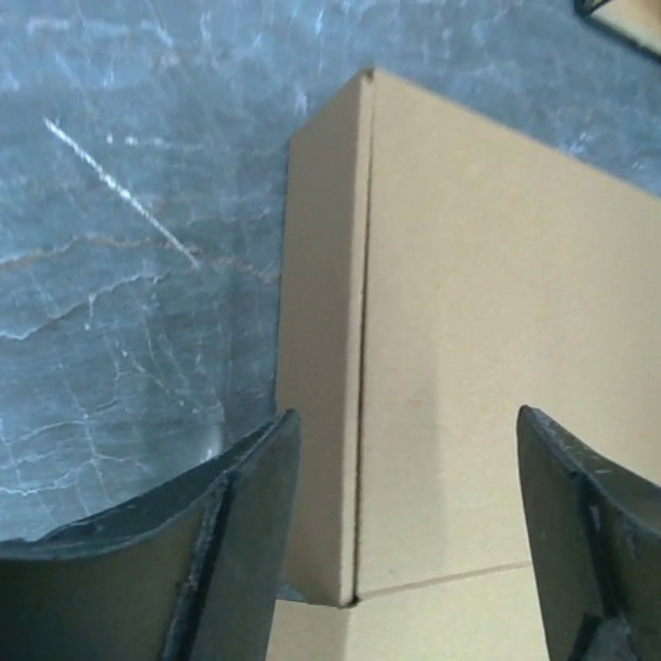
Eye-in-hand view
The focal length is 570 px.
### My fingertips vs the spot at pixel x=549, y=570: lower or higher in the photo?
higher

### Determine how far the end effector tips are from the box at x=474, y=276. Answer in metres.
0.091

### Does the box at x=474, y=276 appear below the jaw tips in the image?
no

